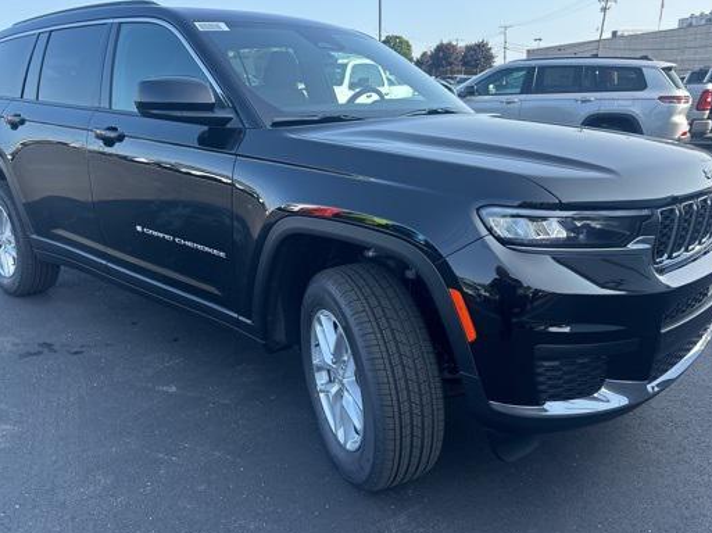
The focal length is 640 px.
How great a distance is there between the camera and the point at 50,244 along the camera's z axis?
414cm

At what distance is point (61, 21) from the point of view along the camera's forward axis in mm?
3963

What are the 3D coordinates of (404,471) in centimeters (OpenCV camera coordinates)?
(18, 75, 237)

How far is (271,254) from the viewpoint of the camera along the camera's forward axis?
8.63 feet

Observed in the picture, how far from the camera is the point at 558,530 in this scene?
2341 mm

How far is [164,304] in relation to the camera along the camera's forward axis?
11.2ft

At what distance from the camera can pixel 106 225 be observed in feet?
11.7

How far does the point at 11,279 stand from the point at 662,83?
29.2 feet

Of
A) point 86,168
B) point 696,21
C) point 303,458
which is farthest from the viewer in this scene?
point 696,21

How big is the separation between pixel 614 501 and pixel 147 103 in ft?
8.16

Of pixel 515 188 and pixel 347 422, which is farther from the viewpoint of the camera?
pixel 347 422

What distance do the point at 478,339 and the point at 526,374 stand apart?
188 mm

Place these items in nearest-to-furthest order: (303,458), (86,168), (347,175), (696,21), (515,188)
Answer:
(515,188), (347,175), (303,458), (86,168), (696,21)

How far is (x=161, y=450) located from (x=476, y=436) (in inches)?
55.9

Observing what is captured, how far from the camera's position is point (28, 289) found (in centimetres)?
466

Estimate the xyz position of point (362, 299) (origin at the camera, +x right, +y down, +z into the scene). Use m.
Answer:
(0.02, 0.12, 2.30)

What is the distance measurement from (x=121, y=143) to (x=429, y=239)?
2.00 meters

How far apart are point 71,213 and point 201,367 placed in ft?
4.11

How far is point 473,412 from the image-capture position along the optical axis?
219 centimetres

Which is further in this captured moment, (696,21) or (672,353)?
(696,21)

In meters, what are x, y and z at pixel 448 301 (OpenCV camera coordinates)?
(0.30, 0.11, 2.07)

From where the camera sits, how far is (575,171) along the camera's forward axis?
2.13m

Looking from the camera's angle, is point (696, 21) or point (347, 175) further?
point (696, 21)
